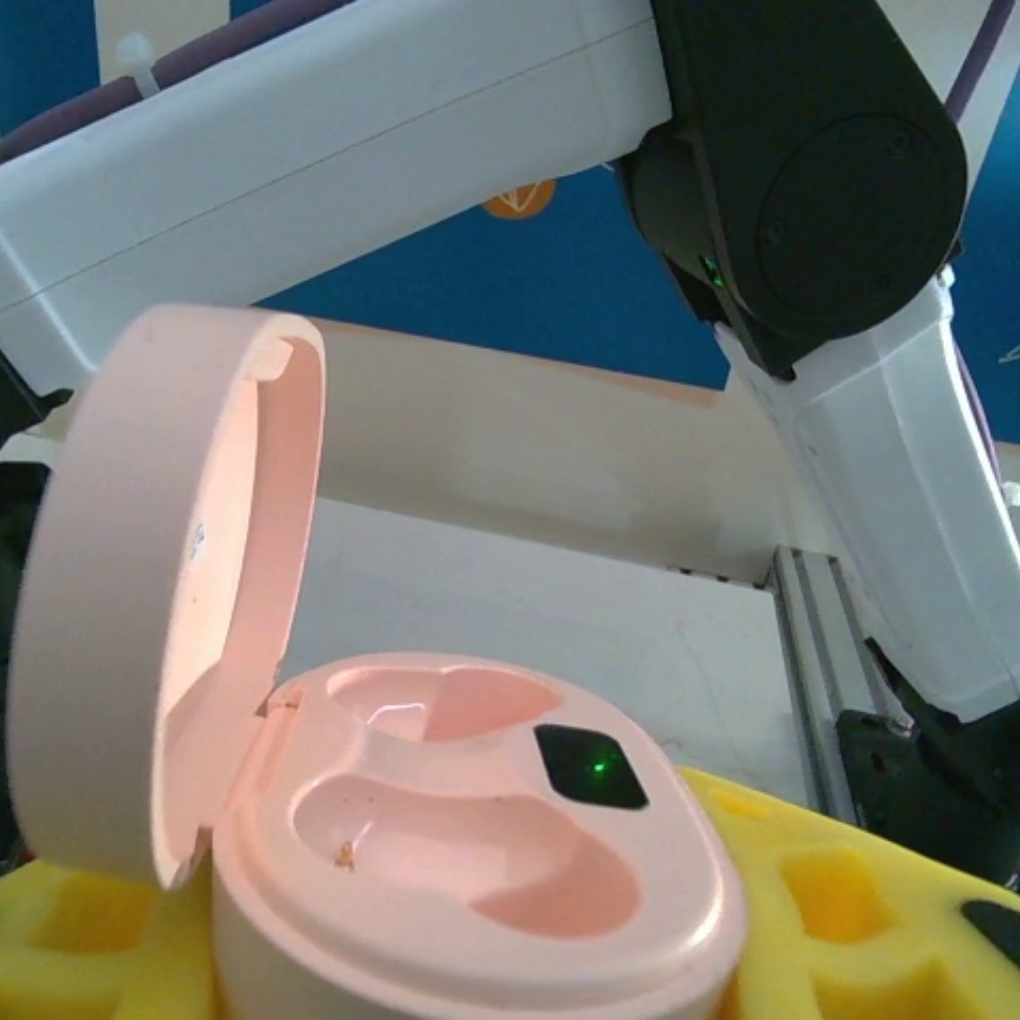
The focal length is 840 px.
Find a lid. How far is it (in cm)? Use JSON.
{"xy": [164, 572], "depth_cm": 5.8}
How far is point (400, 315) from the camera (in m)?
0.689
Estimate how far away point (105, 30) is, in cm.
64.0
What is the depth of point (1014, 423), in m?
0.623
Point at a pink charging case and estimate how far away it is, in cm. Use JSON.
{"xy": [404, 865], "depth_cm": 7.3}
